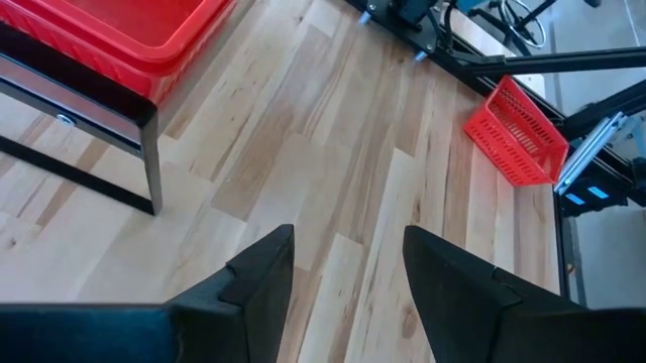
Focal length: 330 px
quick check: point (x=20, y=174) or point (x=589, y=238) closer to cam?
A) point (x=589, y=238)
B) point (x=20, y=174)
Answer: B
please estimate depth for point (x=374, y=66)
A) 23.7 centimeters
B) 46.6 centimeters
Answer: B
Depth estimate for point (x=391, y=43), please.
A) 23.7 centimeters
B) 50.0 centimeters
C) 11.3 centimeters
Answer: B
